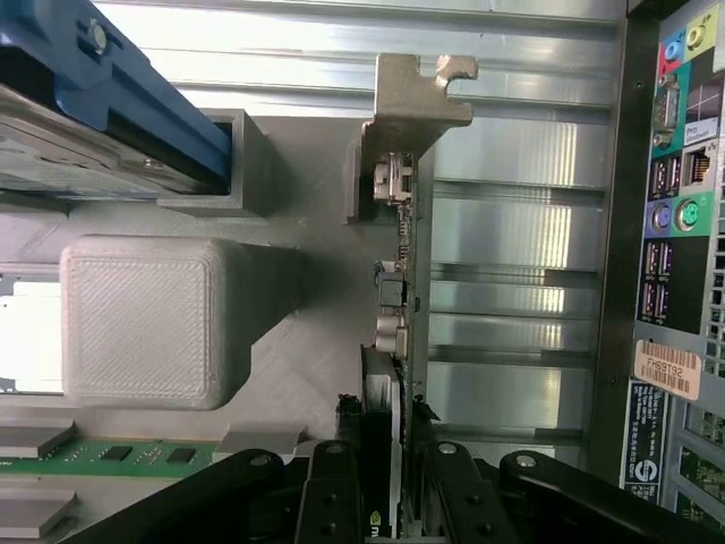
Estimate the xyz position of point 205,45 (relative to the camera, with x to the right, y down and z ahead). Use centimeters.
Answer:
(-7.5, -11.1, 21.2)

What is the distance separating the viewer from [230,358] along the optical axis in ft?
0.242

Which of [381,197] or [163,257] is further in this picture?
[381,197]

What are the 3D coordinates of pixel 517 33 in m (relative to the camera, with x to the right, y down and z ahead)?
(0.073, -0.115, 0.209)

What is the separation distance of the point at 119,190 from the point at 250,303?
11.6cm

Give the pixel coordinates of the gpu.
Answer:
[399,272]

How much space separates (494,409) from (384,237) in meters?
0.100

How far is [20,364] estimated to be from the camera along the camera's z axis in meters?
0.197

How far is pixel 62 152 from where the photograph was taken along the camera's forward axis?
0.107 meters

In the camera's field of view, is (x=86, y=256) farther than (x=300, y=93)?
No

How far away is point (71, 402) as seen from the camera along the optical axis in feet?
0.234

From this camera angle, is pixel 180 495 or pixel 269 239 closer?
pixel 180 495

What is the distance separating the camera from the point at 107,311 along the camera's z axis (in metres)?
0.070

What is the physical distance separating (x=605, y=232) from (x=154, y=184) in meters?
0.187

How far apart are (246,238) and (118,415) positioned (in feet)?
0.345

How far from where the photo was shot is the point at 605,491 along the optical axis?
0.291 feet

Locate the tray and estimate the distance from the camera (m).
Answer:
[306,340], 0.213 m

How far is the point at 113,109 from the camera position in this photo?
9.3cm

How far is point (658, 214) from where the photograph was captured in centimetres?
18.9
